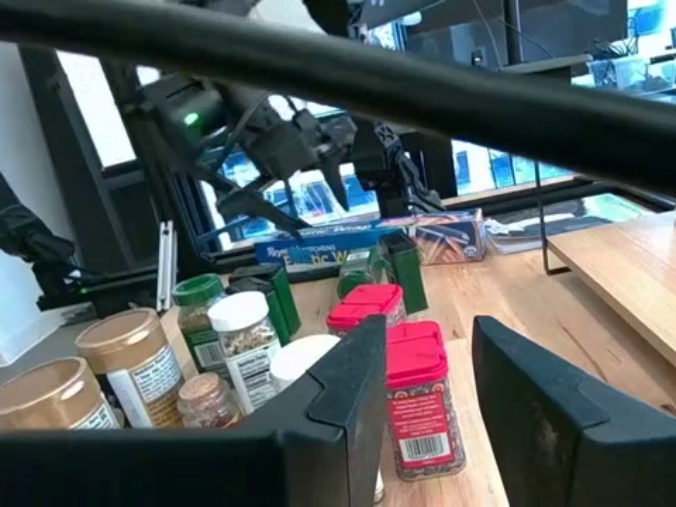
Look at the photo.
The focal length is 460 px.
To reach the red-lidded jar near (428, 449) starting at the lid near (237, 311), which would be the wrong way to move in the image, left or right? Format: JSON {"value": "left"}
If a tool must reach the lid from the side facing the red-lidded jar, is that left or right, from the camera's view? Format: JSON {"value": "right"}
